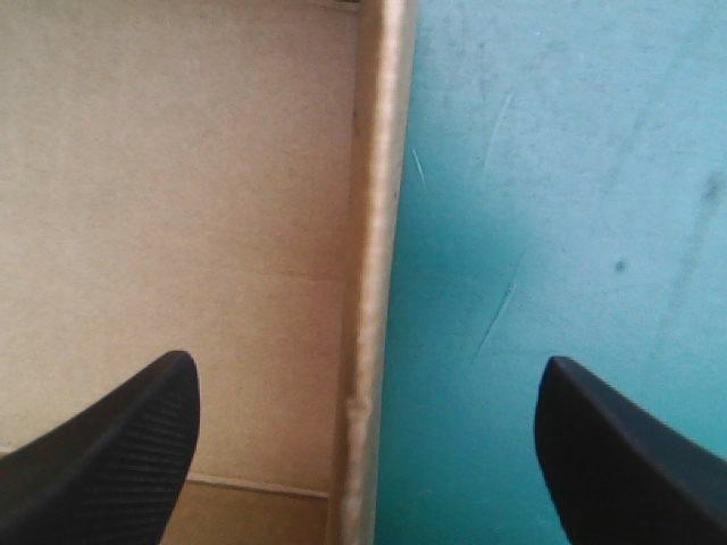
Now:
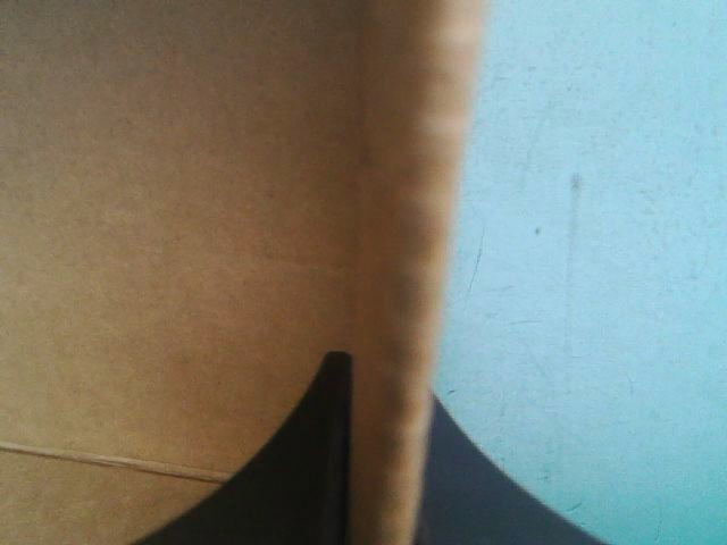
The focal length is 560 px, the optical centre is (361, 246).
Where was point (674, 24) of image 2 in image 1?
out of view
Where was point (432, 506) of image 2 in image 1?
on the gripper
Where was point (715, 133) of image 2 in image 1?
out of view
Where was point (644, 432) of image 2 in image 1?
out of view
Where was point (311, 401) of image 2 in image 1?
on the gripper
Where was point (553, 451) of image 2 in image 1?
out of view
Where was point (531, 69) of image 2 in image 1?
out of view
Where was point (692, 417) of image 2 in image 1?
out of view
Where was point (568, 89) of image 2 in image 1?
out of view
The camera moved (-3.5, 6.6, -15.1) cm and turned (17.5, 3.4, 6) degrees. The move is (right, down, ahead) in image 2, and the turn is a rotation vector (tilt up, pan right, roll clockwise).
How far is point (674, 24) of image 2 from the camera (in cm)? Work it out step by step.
In image 1: out of view, so can't triangulate
Estimated depth ≈ 34.7 cm
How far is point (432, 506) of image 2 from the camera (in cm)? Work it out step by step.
In image 1: it moves with the camera, so can't triangulate
Estimated depth ≈ 6.7 cm
